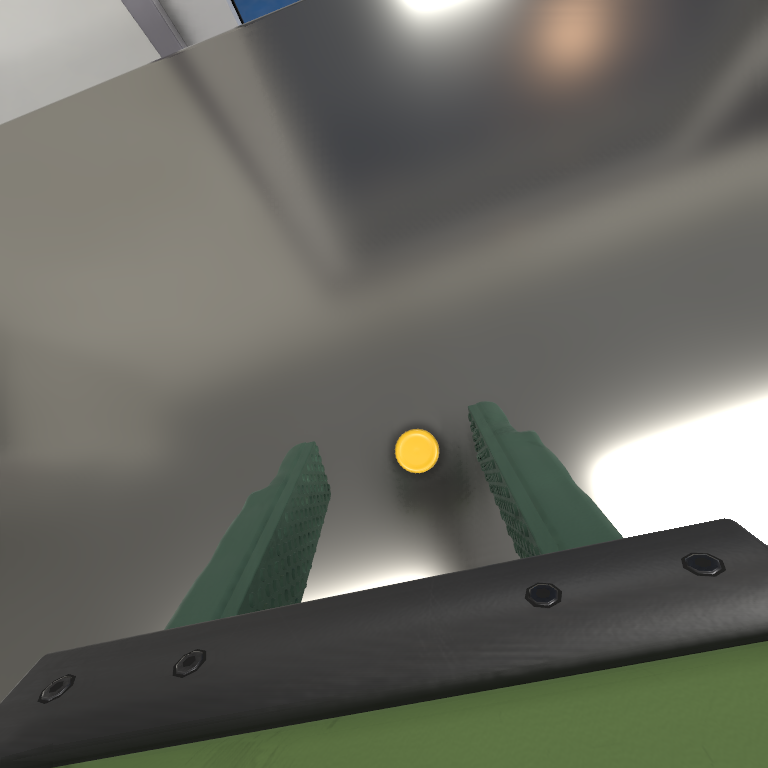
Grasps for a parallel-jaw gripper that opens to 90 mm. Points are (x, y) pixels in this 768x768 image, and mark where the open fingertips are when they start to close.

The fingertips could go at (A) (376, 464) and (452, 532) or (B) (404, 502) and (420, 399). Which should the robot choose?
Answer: B

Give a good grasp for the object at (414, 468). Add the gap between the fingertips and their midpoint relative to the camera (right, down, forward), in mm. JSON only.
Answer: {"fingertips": [[414, 414], [419, 488]], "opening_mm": 52, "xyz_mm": [24, 48, 336]}

